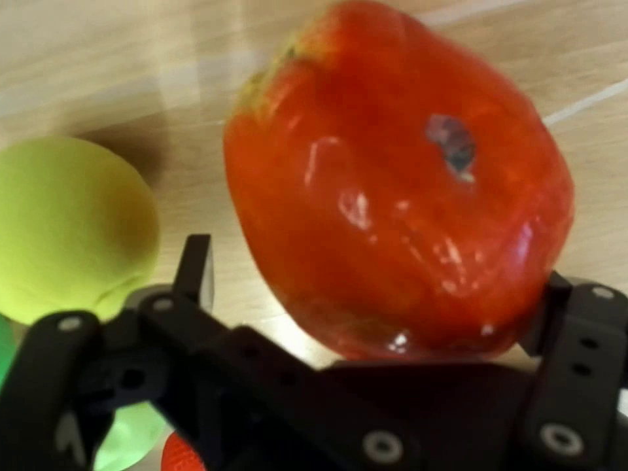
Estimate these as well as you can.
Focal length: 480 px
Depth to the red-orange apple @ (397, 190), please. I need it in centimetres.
Approx. 9.6 centimetres
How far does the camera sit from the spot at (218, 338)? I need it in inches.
Approx. 3.6 inches
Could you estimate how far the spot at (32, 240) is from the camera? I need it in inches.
Approx. 5.0 inches
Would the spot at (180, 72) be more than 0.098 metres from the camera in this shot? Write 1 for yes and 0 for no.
1
